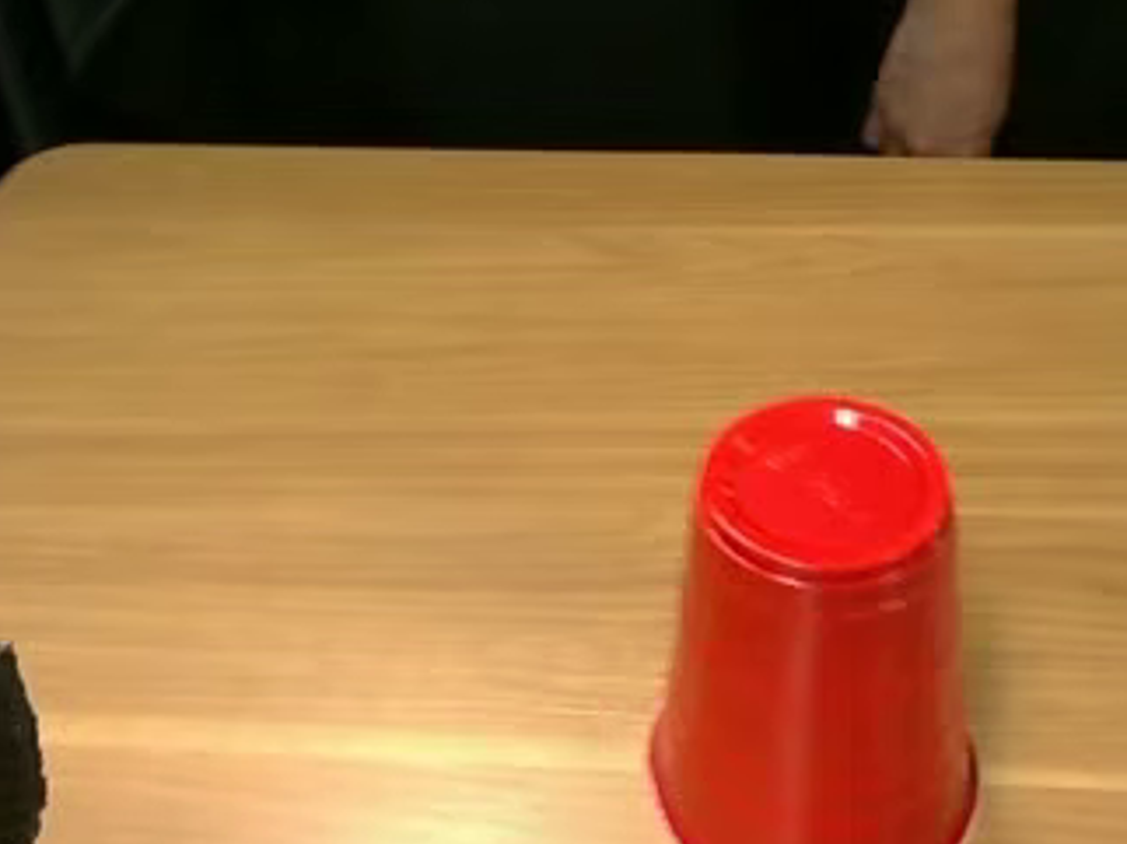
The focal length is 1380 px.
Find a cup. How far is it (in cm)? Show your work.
Position in the image: (813, 754)
Edges: (673, 658), (957, 658)
Size in pixels = 957 - 673 = 284 px
Real size: about 7.1 cm
Depth = focal length * real size / size in pixels = 1380 * 7.1 / 284 = 34.5 cm
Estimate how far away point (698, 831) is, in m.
0.37
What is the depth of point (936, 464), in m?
0.34
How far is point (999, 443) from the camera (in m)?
0.51
